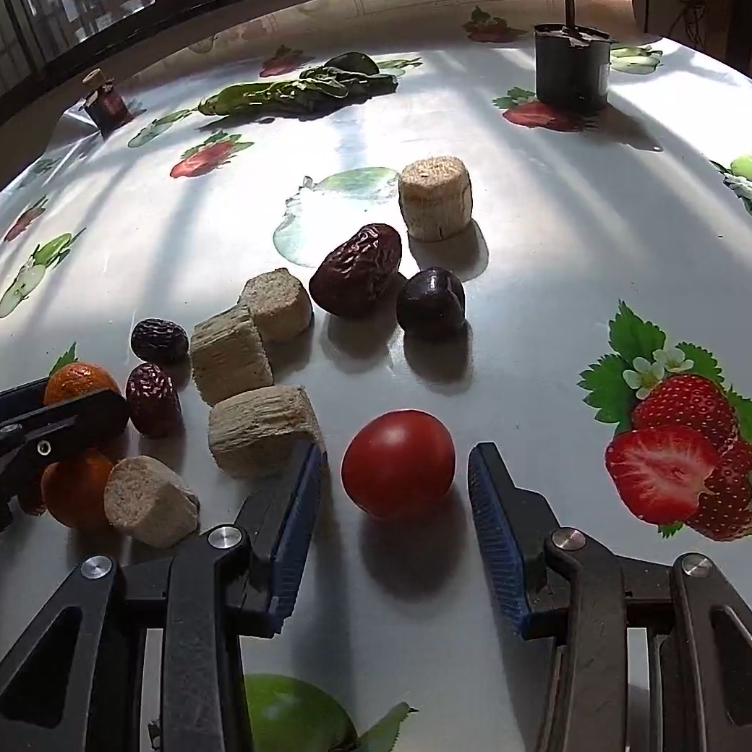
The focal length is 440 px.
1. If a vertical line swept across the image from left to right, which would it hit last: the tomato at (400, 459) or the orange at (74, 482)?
The tomato
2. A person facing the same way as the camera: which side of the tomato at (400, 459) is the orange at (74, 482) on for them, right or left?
Left
